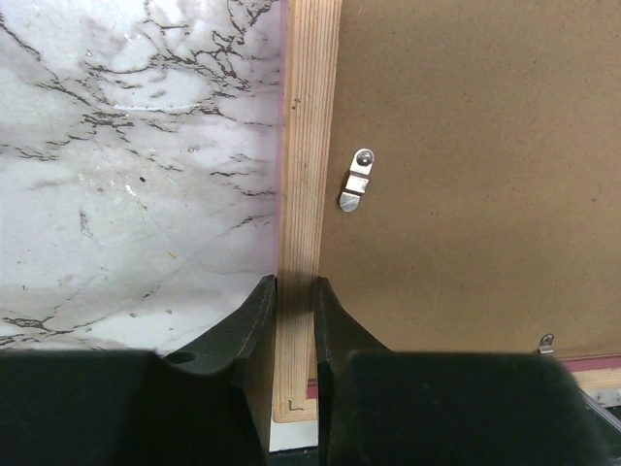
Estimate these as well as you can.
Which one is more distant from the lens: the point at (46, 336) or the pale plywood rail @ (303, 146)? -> point at (46, 336)
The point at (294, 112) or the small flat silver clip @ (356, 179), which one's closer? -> point at (294, 112)
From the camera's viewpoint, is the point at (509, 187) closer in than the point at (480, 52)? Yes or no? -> No.
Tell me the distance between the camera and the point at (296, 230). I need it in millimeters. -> 133
